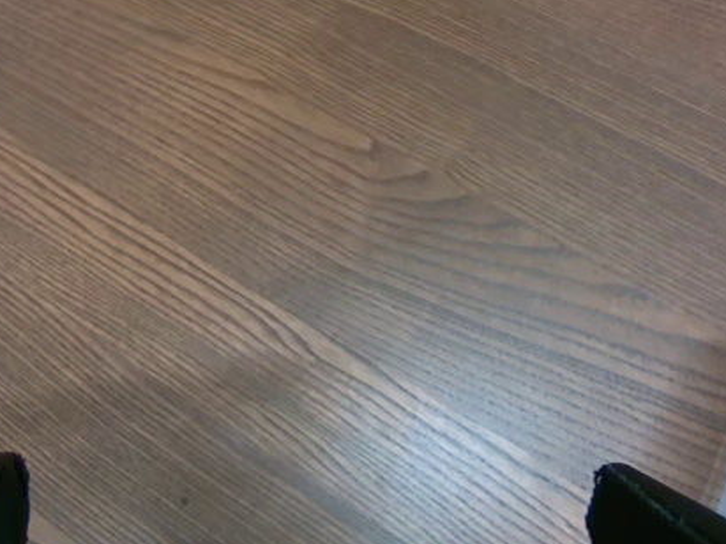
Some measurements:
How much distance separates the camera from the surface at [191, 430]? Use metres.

Roughly 0.301 m.

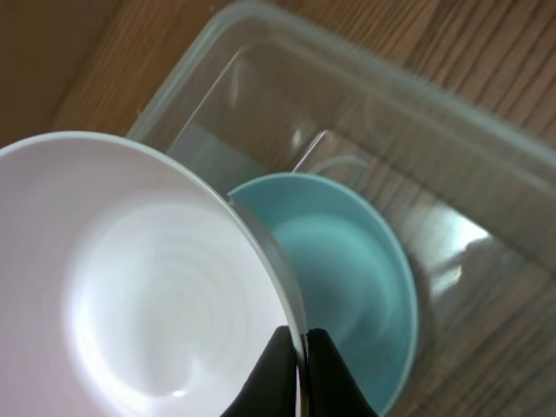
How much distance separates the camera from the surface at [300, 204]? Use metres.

Roughly 0.183 m.

